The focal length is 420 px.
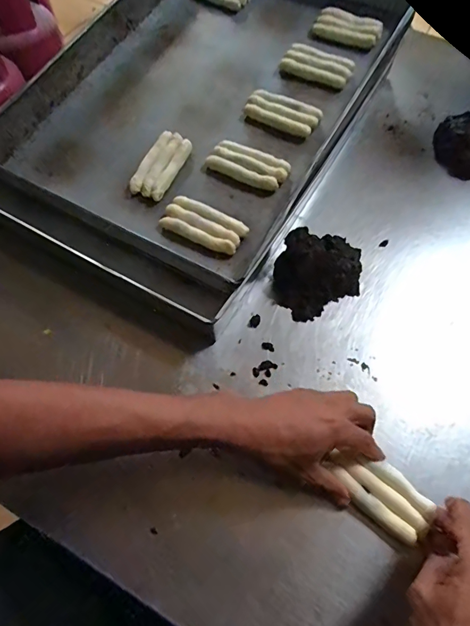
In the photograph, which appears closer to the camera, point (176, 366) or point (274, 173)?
point (176, 366)

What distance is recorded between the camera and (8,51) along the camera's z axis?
1.470 meters

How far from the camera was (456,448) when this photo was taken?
0.443 meters

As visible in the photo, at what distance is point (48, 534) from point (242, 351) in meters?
0.262

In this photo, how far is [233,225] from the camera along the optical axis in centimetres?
52.9

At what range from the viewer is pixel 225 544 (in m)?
0.407

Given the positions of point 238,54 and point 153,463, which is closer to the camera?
point 153,463

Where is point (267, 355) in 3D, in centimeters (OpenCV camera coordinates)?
(3.8, 4.9, 48.8)

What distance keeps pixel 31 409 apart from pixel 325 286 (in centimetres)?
35.1

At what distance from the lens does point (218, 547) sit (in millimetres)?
406

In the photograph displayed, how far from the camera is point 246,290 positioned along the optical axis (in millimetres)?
519

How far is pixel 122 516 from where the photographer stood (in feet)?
1.346

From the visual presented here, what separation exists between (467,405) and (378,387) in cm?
9.7

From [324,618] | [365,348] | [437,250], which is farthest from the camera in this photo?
[437,250]

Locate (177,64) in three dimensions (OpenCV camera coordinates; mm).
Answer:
(-93, -402, 681)

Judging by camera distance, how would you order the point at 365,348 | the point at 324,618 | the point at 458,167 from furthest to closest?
1. the point at 458,167
2. the point at 365,348
3. the point at 324,618

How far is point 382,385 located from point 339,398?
0.098 m

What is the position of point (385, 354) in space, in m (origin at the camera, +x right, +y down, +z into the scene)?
(0.174, 0.048, 0.490)

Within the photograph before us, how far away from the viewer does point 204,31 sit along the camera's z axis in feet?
2.315

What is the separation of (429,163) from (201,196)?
0.363 m

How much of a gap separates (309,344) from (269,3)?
59.4 centimetres

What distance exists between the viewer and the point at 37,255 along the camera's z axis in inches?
18.88

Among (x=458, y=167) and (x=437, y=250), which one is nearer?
(x=437, y=250)
